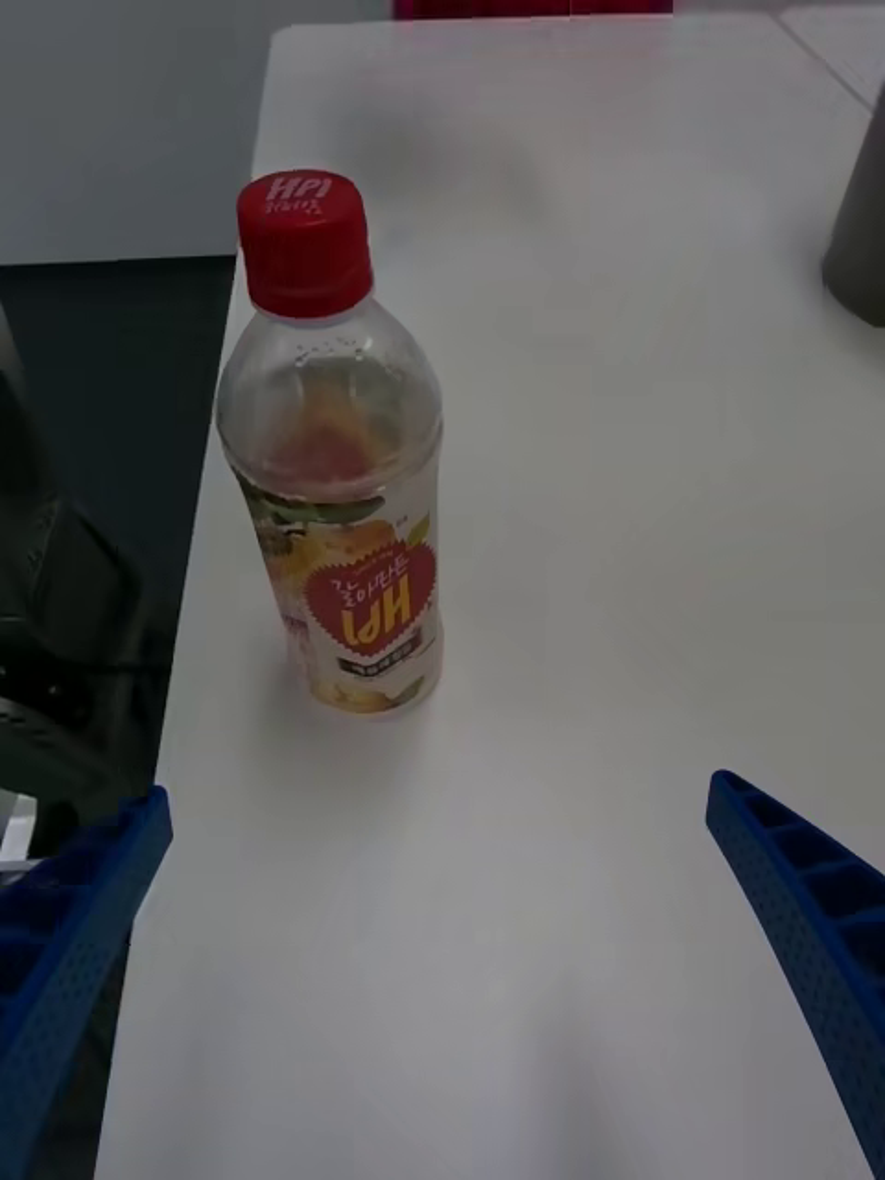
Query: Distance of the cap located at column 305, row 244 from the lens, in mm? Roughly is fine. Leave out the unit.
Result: 163
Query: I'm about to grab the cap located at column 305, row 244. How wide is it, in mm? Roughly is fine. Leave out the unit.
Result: 29
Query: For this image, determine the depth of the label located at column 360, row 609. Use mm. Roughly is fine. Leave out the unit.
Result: 244
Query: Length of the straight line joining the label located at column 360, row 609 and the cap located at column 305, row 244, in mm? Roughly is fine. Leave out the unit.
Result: 117
